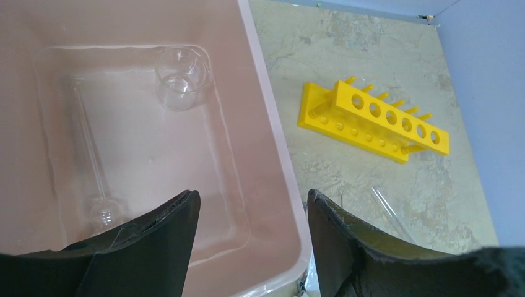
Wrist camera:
Work out how far the gripper fingertips are from the yellow holed rack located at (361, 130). A rough figure will do. Spell it out. -> Thirty-six centimetres.
Find the left/right offset of the pink tub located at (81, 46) relative to the tips of the gripper. A rough figure will do. Spell it out. -> Left by nineteen centimetres.
What's the distance from my viewpoint to the pink tub? A rough figure will do. Spell it out. -> Twenty-eight centimetres.
